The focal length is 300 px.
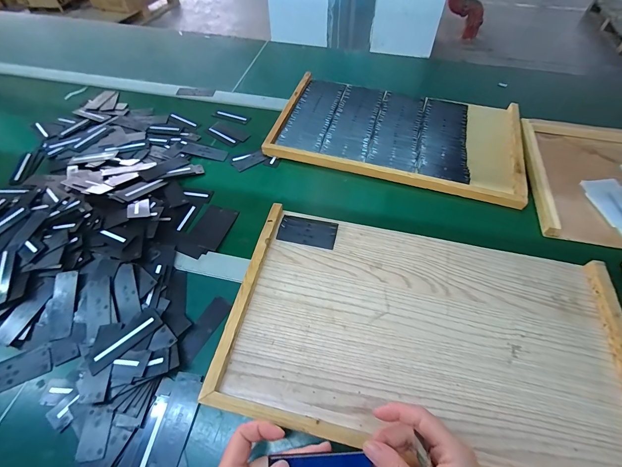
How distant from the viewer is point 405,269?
454 mm

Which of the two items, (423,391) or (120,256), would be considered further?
(120,256)

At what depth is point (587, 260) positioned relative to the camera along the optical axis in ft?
1.504

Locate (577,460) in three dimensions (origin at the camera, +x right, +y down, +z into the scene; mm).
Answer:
(285, 243, 325)

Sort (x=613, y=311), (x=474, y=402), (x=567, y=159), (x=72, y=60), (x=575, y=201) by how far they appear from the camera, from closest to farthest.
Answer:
(x=474, y=402) → (x=613, y=311) → (x=575, y=201) → (x=567, y=159) → (x=72, y=60)

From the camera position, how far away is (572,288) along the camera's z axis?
1.414 ft

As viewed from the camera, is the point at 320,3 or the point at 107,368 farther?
the point at 320,3

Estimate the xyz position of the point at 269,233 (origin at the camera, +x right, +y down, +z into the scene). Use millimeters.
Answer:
(-65, 0, 474)

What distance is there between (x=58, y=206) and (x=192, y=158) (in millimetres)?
238

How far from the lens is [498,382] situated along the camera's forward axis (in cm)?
36.8

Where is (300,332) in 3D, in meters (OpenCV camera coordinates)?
(-0.015, 0.133, 0.406)

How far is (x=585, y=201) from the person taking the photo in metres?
0.532

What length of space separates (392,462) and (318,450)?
65mm

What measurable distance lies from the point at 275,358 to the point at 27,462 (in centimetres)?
28.8

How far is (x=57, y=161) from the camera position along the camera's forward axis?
621mm

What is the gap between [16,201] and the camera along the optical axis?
0.521 m

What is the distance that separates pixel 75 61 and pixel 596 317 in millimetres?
1478

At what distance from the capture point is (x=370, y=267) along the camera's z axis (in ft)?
1.500

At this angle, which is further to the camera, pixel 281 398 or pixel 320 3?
pixel 320 3

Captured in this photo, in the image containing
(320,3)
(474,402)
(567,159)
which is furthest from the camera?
(320,3)

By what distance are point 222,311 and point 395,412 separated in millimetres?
260

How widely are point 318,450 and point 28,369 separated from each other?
38.5cm

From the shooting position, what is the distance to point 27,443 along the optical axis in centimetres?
34.5
